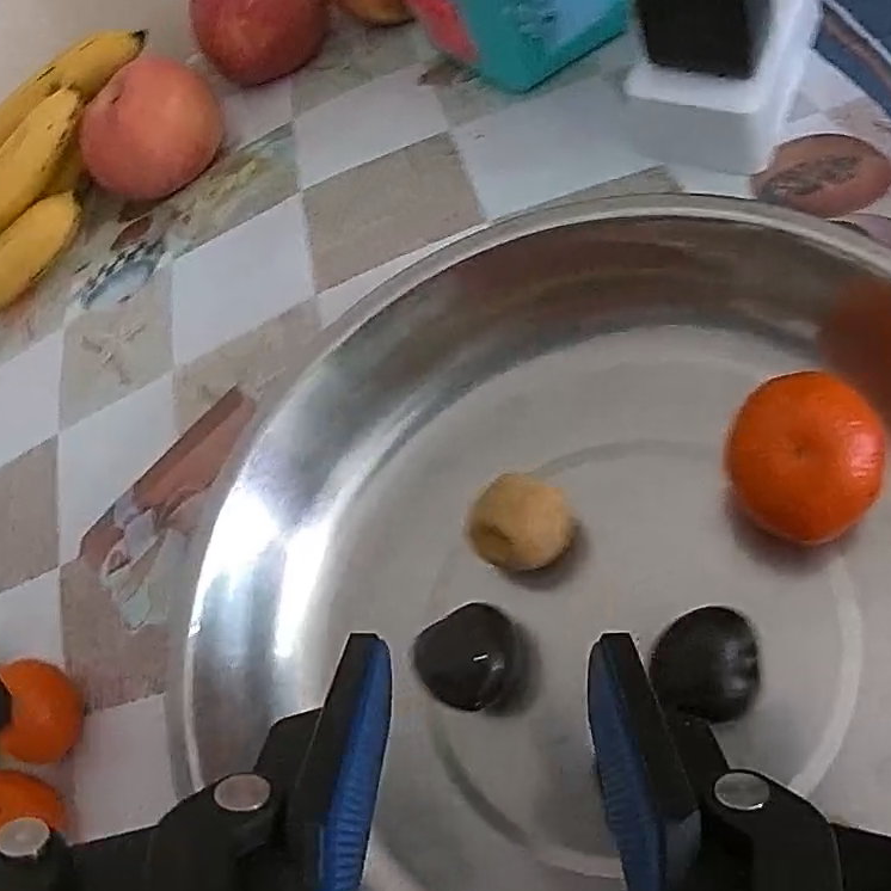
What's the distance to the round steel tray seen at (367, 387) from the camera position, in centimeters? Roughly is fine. Around 21 cm.
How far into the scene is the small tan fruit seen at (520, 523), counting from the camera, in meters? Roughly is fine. It's about 0.18 m away.
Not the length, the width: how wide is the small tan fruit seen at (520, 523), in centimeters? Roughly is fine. roughly 3 cm
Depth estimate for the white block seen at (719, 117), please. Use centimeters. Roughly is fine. 21 cm, roughly.
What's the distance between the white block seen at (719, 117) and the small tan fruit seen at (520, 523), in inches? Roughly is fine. My estimate is 6 in.
